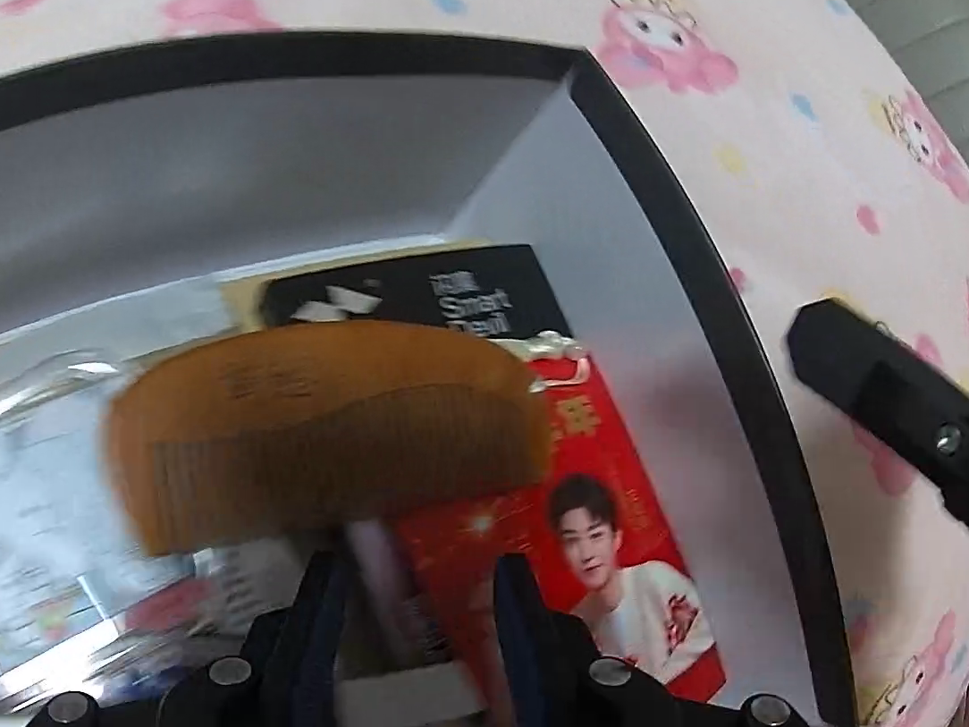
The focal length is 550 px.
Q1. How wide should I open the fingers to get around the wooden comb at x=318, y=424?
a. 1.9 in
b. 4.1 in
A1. a. 1.9 in

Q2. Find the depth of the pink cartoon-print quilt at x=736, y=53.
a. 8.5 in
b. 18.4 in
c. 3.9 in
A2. a. 8.5 in

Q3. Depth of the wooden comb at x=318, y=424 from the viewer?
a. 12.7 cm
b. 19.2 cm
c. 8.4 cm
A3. a. 12.7 cm

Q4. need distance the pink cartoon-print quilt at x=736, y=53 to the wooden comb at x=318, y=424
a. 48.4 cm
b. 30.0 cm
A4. b. 30.0 cm

